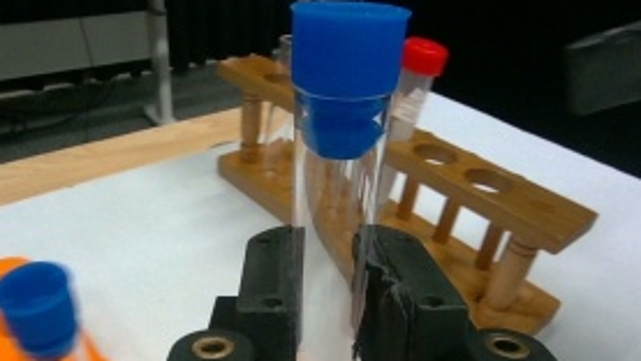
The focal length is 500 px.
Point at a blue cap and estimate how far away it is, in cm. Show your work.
Pixel: (31, 292)
Endpoints: (20, 267), (64, 356)
Apparent span = sqrt((64 - 20)^2 + (356 - 267)^2) = 99 px
Actual span ≈ 2.3 cm
Depth = focal length * actual span / apparent span = 500 * 2.3 / 99 = 11.6 cm
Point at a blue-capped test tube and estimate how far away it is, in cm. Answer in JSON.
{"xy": [348, 33], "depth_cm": 5.6}
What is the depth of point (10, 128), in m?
1.747
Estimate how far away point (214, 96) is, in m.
2.155
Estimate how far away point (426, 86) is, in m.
0.243
